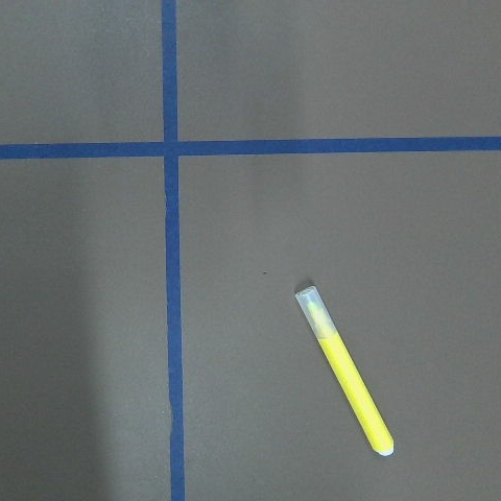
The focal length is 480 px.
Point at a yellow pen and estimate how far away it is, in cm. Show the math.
Position in the image: (347, 371)
Edges: (304, 289), (388, 455)
Apparent size = sqrt((388 - 304)**2 + (455 - 289)**2) = 186 px
Real size ~ 13.7 cm
Depth = focal length * real size / apparent size = 480 * 13.7 / 186 = 35.4 cm
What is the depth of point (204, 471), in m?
0.352
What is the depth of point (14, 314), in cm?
33.9
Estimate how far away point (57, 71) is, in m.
0.331
